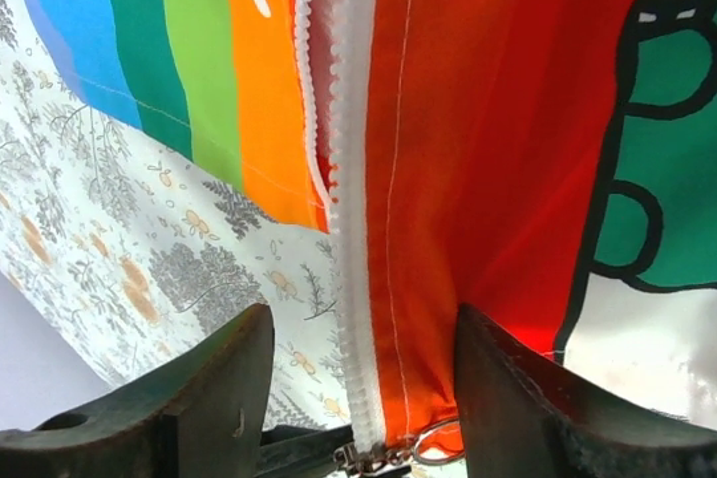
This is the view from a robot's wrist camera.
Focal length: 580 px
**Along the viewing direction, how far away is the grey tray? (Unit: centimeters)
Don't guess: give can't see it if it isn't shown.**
can't see it

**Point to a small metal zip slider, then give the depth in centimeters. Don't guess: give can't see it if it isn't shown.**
(369, 457), 14 centimeters

